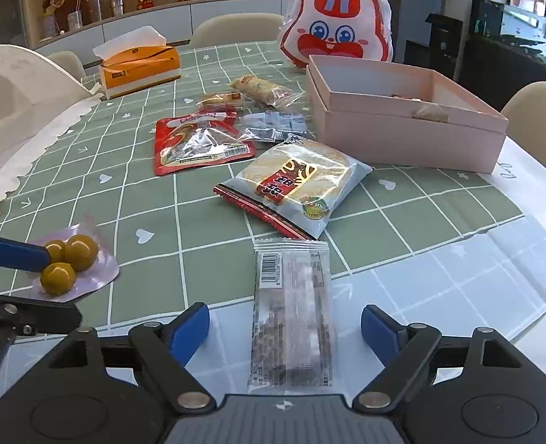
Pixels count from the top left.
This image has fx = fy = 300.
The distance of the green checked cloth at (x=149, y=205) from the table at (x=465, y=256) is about 0.249 meters.
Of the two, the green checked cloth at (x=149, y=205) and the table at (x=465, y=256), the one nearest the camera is the table.
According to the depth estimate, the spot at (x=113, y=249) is 0.203 meters from the camera.
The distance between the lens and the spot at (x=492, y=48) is 1.493 meters.
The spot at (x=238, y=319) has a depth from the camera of 0.163 meters.
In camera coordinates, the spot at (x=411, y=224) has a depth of 0.217 meters.
